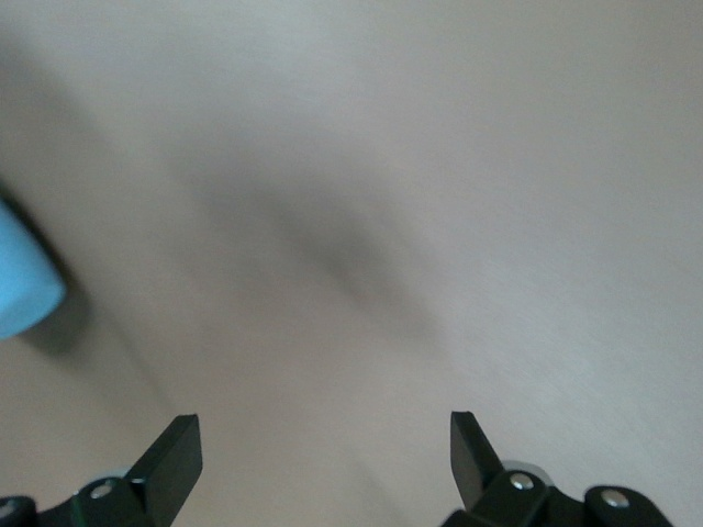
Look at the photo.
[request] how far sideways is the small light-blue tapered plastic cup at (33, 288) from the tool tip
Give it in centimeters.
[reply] left 18.9
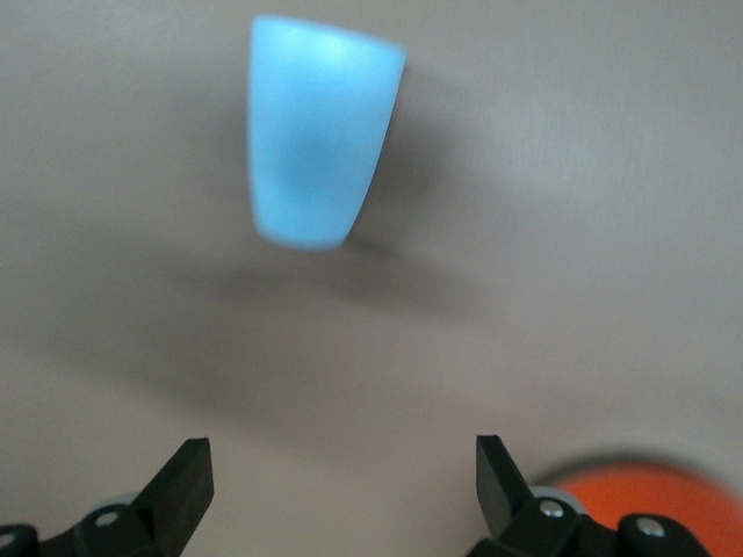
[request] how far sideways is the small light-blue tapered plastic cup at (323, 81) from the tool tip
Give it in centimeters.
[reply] left 1.2
